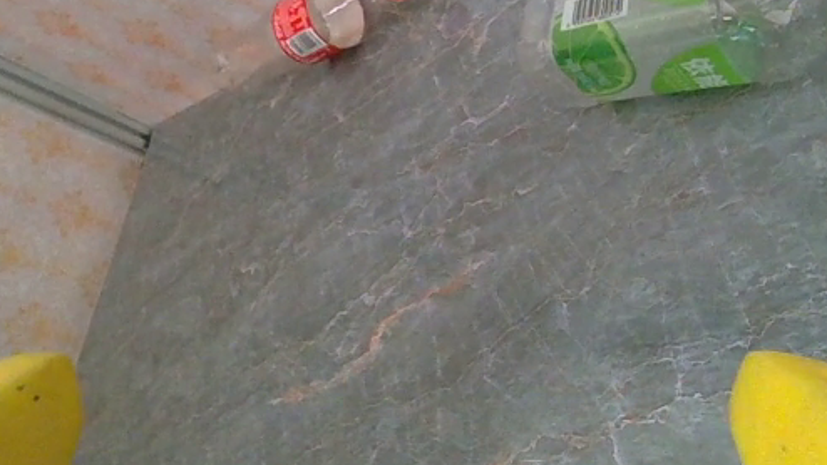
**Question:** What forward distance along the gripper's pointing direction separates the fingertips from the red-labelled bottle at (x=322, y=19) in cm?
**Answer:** 44 centimeters

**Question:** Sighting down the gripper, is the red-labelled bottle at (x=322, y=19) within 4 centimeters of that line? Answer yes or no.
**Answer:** no

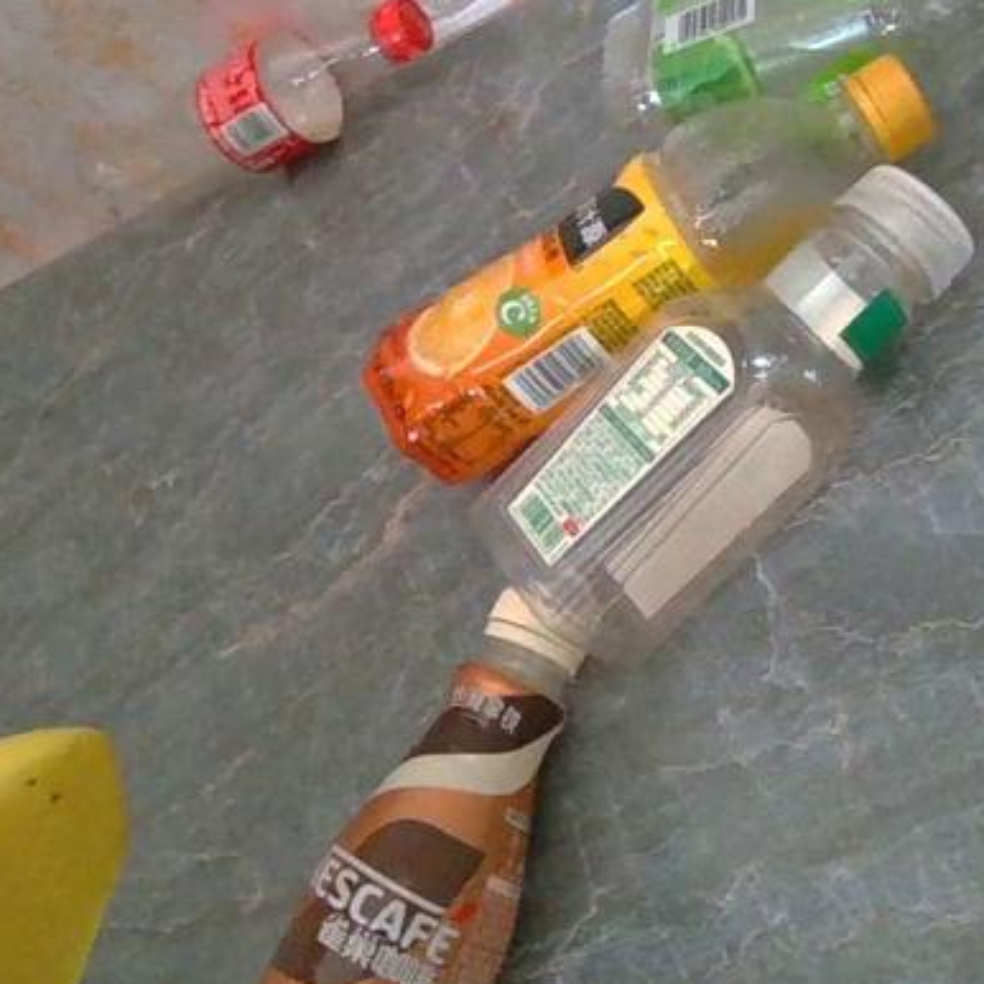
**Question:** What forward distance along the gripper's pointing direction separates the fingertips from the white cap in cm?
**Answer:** 20 centimeters

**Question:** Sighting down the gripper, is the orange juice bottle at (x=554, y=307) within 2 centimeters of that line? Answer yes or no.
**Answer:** no

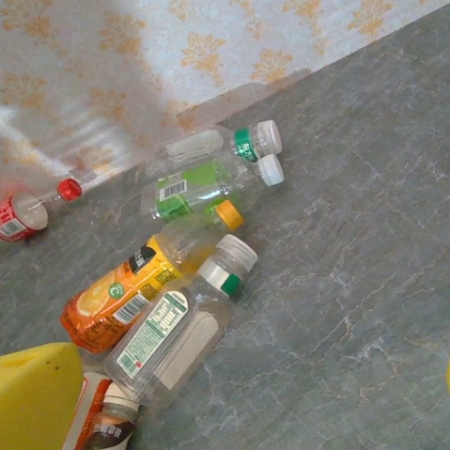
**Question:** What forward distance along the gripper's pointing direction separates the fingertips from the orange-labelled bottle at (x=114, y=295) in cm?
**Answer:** 22 centimeters

